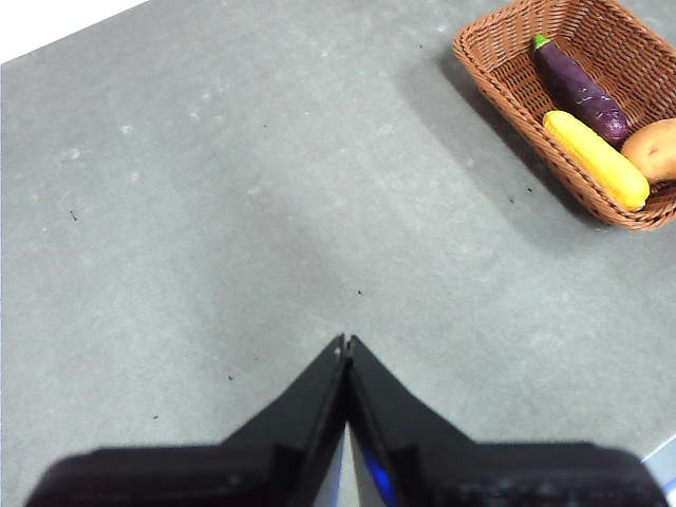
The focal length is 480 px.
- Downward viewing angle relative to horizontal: 64°
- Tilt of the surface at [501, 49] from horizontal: 69°
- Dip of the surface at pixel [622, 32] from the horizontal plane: 74°
